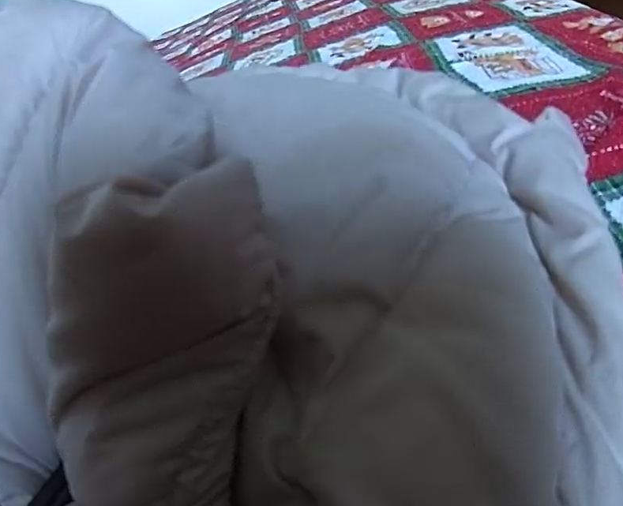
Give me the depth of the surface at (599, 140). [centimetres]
21cm.
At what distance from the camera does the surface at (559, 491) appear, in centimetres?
7cm.
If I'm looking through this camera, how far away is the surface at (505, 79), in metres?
0.29m.
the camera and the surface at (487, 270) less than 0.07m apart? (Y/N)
N.
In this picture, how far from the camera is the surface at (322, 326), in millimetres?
96mm.
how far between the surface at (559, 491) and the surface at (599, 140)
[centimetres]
19cm.
